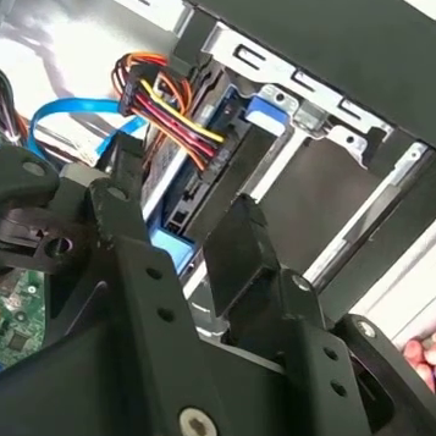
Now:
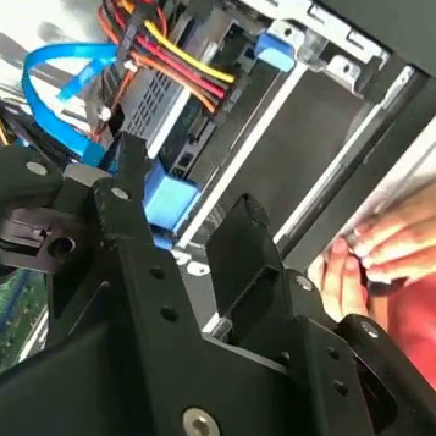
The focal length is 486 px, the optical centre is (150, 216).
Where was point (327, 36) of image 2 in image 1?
[318, 103]
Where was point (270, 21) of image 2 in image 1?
[259, 85]
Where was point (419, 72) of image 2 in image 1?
[432, 149]
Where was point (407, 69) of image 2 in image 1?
[417, 144]
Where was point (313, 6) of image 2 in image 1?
[297, 72]
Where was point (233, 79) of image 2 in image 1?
[223, 139]
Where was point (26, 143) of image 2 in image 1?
hidden
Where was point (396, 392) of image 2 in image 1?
on the gripper
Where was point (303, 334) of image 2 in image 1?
on the gripper
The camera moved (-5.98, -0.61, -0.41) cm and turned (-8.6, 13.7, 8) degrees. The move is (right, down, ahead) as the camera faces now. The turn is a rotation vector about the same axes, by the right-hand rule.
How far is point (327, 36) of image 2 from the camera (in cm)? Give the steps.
In image 1: (318, 103)
Lens distortion: small
With the camera's turn undone = (318, 103) rotated by (8.6, -13.7, -8) degrees = (179, 16)
Disparity in x = 179 - 327 = -148 px
Pixels from centre = 179 - 150 = 29 px
Depth = (focal length · move right - pixels from centre · move ahead) / disparity = (486 · (-5.98) - 29 · (-0.41)) / (-148) = (-2906.28 - (-11.89)) / (-148) = -2894.39 / (-148) = 19.6 cm
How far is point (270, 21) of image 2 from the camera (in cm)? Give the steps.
In image 1: (259, 85)
Lens distortion: small
With the camera's turn undone = (259, 85) rotated by (8.6, -13.7, -8) degrees = (119, 0)
Disparity in x = 119 - 270 = -151 px
Pixels from centre = 119 - 150 = -31 px
Depth = (focal length · move right - pixels from centre · move ahead) / disparity = (486 · (-5.98) - (-31) · (-0.41)) / (-151) = (-2906.28 - 12.71) / (-151) = -2918.99 / (-151) = 19.3 cm
